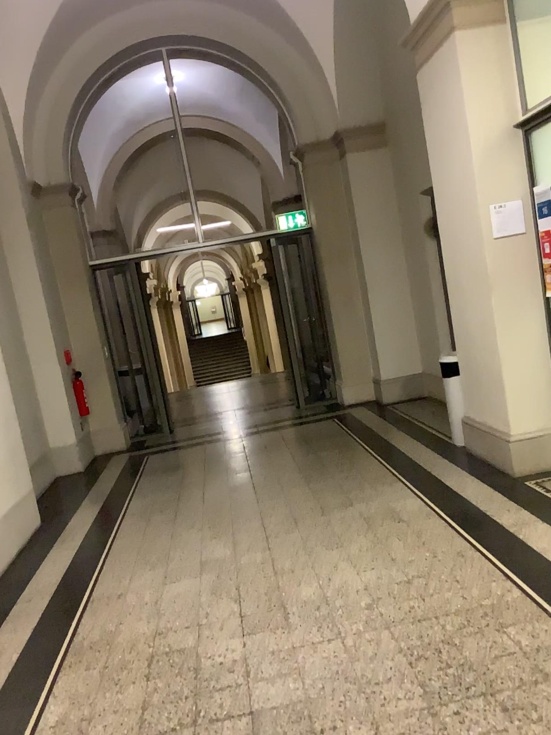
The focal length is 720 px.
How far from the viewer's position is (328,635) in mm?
2957

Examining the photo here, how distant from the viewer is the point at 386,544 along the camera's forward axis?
3874 millimetres

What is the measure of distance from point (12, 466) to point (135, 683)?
253 cm

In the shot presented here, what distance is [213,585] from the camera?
3729mm

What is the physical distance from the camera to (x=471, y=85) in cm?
450

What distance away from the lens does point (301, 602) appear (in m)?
3.33

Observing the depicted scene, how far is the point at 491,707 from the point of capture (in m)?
2.29

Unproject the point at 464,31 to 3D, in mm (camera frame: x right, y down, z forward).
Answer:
(1150, -2043, 4440)

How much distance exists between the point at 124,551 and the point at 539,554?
96.8 inches

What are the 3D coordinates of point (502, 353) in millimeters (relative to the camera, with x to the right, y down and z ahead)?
(1466, -87, 4675)

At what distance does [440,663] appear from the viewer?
260 cm

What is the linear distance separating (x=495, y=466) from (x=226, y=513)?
1866 mm

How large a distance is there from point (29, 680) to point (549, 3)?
457cm

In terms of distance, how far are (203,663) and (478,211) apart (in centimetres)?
317

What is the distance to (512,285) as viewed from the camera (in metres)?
4.58

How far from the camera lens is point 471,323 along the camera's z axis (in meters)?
4.89

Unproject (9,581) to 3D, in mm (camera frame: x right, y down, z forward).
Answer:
(-1580, 1271, 4272)
